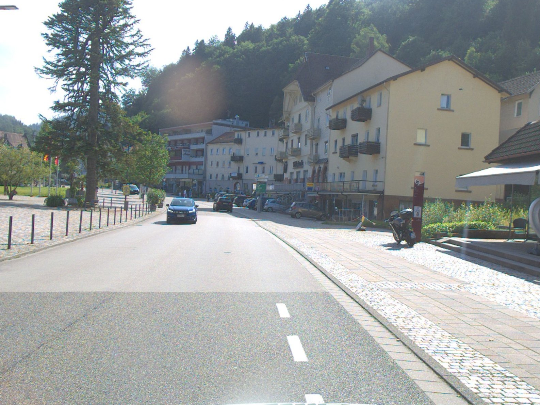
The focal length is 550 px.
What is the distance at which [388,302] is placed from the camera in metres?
8.65

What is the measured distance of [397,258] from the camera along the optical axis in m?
15.6

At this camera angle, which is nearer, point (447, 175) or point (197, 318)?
point (197, 318)

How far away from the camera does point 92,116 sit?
141ft

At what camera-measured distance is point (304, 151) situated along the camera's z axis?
76.3 m

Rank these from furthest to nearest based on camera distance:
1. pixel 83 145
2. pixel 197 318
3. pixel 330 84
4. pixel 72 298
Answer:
1. pixel 330 84
2. pixel 83 145
3. pixel 72 298
4. pixel 197 318

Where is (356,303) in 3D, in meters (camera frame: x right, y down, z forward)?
(1.34, 1.48, 8.47)

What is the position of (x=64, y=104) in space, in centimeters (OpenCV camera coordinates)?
(-1551, -701, 4166)

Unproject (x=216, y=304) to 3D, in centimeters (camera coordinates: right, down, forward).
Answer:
(-79, 144, 811)

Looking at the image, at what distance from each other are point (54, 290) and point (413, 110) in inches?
1740

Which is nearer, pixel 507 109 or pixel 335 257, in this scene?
pixel 335 257

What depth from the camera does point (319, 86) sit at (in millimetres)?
75478

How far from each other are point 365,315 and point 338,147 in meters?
55.3

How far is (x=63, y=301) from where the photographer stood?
27.4ft

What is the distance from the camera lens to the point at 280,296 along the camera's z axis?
900 cm

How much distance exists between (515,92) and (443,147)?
45.4 feet

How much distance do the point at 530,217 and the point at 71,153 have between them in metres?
33.8

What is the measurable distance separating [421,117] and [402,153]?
3.59 m

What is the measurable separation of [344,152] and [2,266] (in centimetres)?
4651

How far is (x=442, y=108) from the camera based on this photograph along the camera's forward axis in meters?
50.6

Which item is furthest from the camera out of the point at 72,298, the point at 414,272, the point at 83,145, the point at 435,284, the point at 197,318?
the point at 83,145

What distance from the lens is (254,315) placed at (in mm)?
7493

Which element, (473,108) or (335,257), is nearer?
(335,257)
